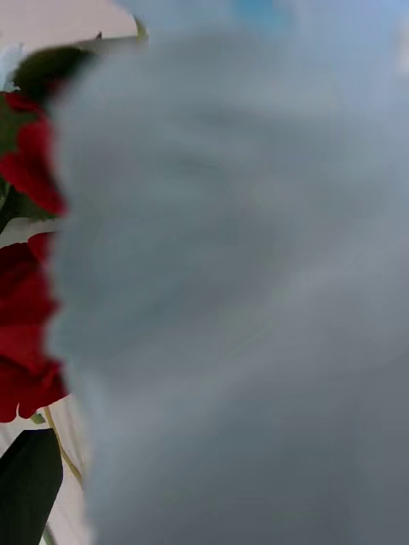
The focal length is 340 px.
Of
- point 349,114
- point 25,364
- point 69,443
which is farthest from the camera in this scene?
point 69,443

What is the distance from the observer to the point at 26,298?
145 mm

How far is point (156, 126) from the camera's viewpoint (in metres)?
0.142

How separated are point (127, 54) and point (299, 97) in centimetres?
7.2

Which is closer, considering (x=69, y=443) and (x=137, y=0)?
(x=137, y=0)

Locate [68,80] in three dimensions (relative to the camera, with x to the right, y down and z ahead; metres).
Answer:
(-0.058, -0.085, 0.146)

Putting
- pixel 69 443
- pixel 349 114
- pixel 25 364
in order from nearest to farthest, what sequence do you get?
1. pixel 349 114
2. pixel 25 364
3. pixel 69 443

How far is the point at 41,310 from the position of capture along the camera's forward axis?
0.146m

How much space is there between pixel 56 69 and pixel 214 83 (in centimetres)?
7.6

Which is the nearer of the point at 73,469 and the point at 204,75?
the point at 204,75

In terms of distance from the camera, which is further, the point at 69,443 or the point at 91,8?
the point at 69,443

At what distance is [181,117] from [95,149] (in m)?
0.042

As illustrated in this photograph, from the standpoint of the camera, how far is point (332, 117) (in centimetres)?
12.1

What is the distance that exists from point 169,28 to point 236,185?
2.54 inches

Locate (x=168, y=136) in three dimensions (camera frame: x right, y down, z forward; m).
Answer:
(-0.014, -0.058, 0.142)

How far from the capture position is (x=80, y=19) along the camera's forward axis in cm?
15.3

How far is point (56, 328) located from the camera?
14.3 centimetres

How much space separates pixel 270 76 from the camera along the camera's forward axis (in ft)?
0.402

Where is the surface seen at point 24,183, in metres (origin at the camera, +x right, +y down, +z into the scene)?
(-0.078, -0.040, 0.147)

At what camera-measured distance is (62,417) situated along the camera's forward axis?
9.94 inches

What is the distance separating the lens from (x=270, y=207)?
138 millimetres

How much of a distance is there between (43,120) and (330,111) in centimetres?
11.9

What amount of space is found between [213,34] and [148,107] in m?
0.037
